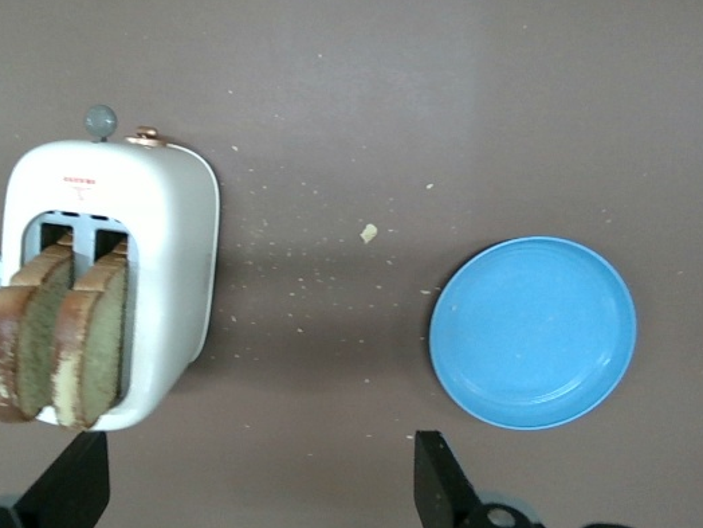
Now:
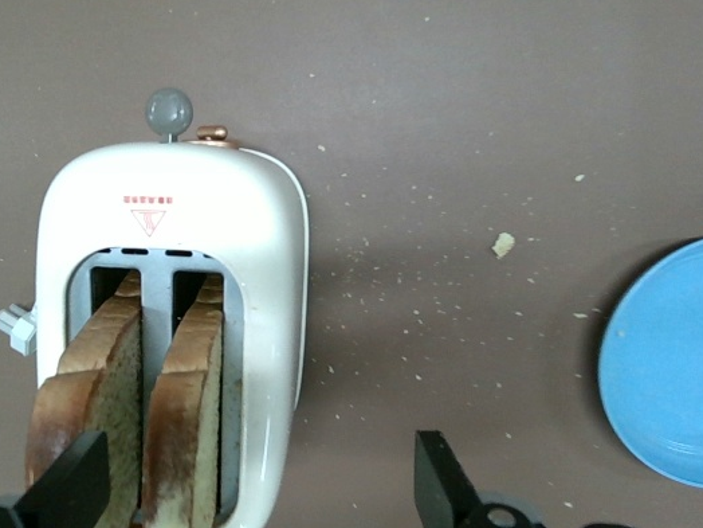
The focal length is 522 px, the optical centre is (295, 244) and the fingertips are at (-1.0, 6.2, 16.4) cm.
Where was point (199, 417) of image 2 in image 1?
[90, 316]
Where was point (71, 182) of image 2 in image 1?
[29, 164]
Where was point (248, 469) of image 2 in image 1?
[138, 367]
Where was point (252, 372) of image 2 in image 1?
[144, 302]
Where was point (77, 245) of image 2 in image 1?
[31, 207]
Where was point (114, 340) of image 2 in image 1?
[48, 269]
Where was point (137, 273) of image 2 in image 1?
[71, 229]
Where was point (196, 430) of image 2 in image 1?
[87, 323]
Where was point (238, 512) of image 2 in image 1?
[129, 396]
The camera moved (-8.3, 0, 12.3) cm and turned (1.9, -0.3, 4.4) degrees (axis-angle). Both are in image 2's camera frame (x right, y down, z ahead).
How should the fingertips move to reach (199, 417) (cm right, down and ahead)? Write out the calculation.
In image 1: (90, 316)
Lens distortion: small
With the camera's turn undone = (90, 316) rotated by (-1.9, 0.3, -4.4) degrees = (99, 349)
Disparity in x = 99 - 199 = -100 px
Pixels from centre = 99 - 295 = -196 px
Depth = (focal length × move right - pixels from centre × move ahead) / disparity = (522 × (-8.3) - (-196) × 12.3) / (-100) = (-4332.6 - (-2410.8)) / (-100) = -1921.8 / (-100) = 19.2 cm
Right of the camera = (x - centre x) × depth / focal length = (199 - 295) × 19.2 / 522 = -3.5 cm
Down from the camera = (y - centre y) × depth / focal length = (417 - 244) × 19.2 / 522 = 6.4 cm
Offset = (right, down, depth) - fingertips = (-3.5, 6.4, 19.2) - (-1.0, 6.2, 16.4) = (-2.5, 0.2, 2.8) cm
Between the fingers? no
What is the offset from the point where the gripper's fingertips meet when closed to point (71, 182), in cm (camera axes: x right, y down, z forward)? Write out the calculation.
In image 1: (29, 164)
Lens distortion: small
With the camera's turn undone = (29, 164) rotated by (-1.9, 0.3, -4.4) degrees = (29, 202)
Disparity in x = 29 - 71 = -42 px
Pixels from centre = 29 - 295 = -266 px
Depth = (focal length × move right - pixels from centre × move ahead) / disparity = (522 × (-8.3) - (-266) × 12.3) / (-42) = (-4332.6 - (-3271.8)) / (-42) = -1060.8 / (-42) = 25.3 cm
Right of the camera = (x - centre x) × depth / focal length = (71 - 295) × 25.3 / 522 = -10.9 cm
Down from the camera = (y - centre y) × depth / focal length = (182 - 244) × 25.3 / 522 = -3.0 cm
Offset = (right, down, depth) - fingertips = (-10.9, -3.0, 25.3) - (-1.0, 6.2, 16.4) = (-9.9, -9.2, 8.9) cm
Between the fingers? no
